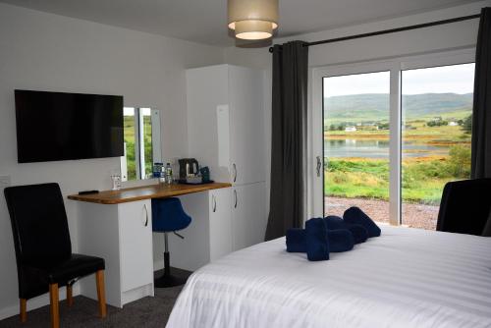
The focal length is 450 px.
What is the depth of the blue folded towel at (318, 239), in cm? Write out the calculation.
Opposite edges: (314, 217), (318, 261)
True span ≈ 23.9 cm
Span in the image = √((318 − 314)² + (261 − 217)²) = 44 px
Depth = focal length × true span ÷ span in the image = 450 × 23.9 ÷ 44 = 244.4 cm
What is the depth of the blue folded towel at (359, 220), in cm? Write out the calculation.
Opposite edges: (345, 210), (380, 234)
True span ≈ 28.8 cm
Span in the image = √((380 − 345)² + (234 − 210)²) = 42 px
Depth = focal length × true span ÷ span in the image = 450 × 28.8 ÷ 42 = 308.6 cm
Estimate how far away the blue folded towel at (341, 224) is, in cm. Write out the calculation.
Opposite edges: (325, 217), (366, 239)
True span ≈ 29.6 cm
Span in the image = √((366 − 325)² + (239 − 217)²) = 47 px
Depth = focal length × true span ÷ span in the image = 450 × 29.6 ÷ 47 = 283.4 cm
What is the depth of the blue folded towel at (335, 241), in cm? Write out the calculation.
Opposite edges: (285, 240), (354, 240)
True span ≈ 39.9 cm
Span in the image = 354 − 285 = 69 px
Depth = focal length × true span ÷ span in the image = 450 × 39.9 ÷ 69 = 260.2 cm
